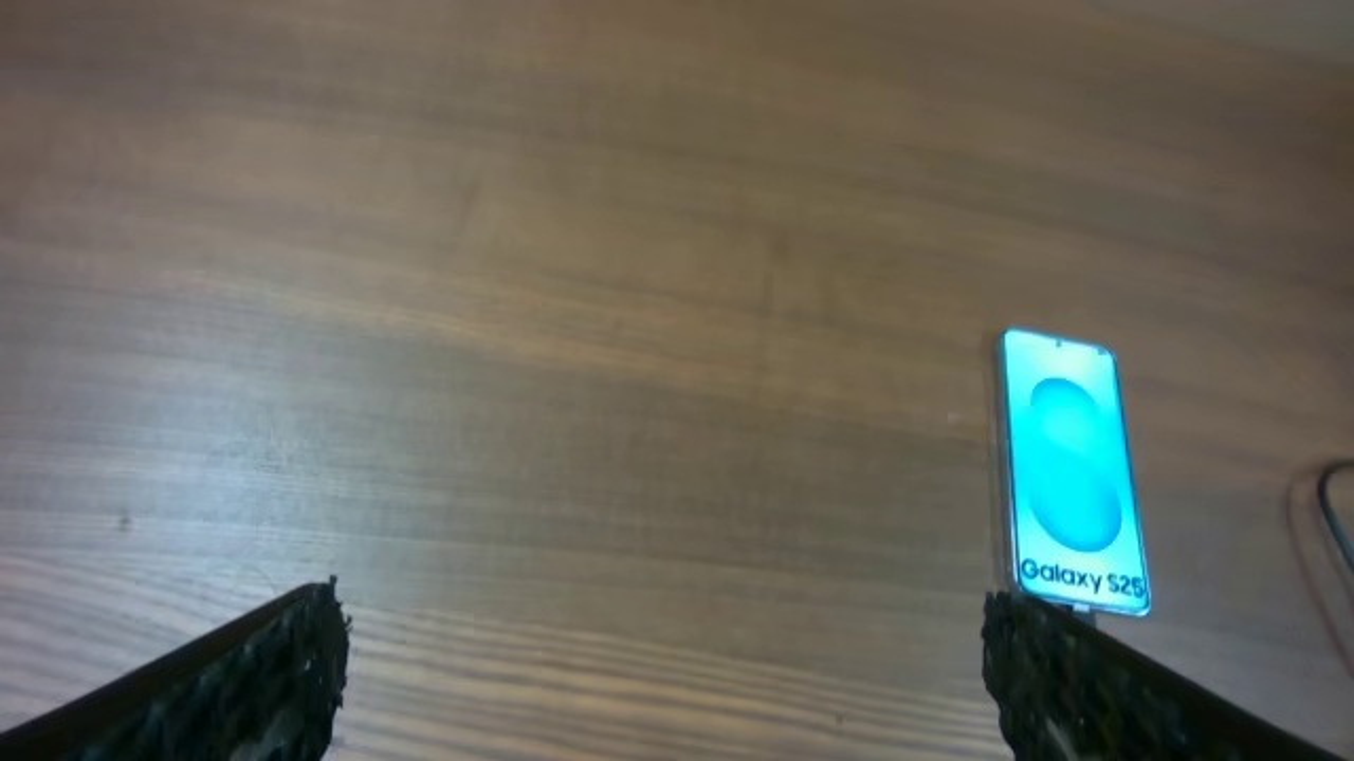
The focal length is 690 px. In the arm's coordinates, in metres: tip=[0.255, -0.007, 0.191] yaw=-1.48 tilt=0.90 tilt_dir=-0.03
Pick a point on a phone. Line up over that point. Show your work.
Phone: at (1080, 559)
Where the gripper would land: (593, 671)
Error right in the picture ≈ 0.235 m
Error up in the picture ≈ 0.055 m
Picture right, in the arm's axes = (cos(yaw), sin(yaw)) = (cos(-1.48), sin(-1.48)) = (0.091, -0.996)
Picture up, in the arm's axes = (-sin(yaw), cos(yaw)) = (0.996, 0.091)
Move = error right * picture right + error up * picture up = 0.235 * (0.091, -0.996) + 0.055 * (0.996, 0.091) = (0.076, -0.229) m
Target = tip + move = (0.255, -0.007) + (0.076, -0.229) = (0.331, -0.236) m
Length of the move = sqrt(0.076^2 + (-0.229)^2) = 0.241 m
Lined up before moving (within 0.02 m)? 0.241 >= 0.02, so no
